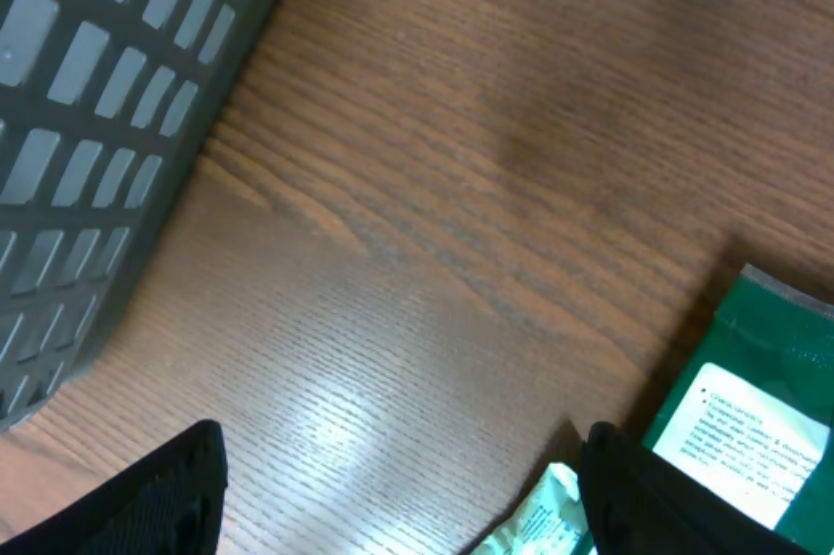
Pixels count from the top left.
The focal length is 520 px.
> Which side of the fingers is the grey basket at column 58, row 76 on, and how far over? Answer in mm.
102 millimetres left or so.
> vertical distance from gripper axis to the grey basket (tool frame)? Answer in mm.
Nudge it 55 millimetres up.
> How far left or right of the fingertips is the green package at column 781, row 424? Answer in mm.
My estimate is 155 millimetres right.
> what's the forward distance to the green package at column 781, row 424 from the fingertips along the approach axis
Answer in mm.
About 88 millimetres, forward only.
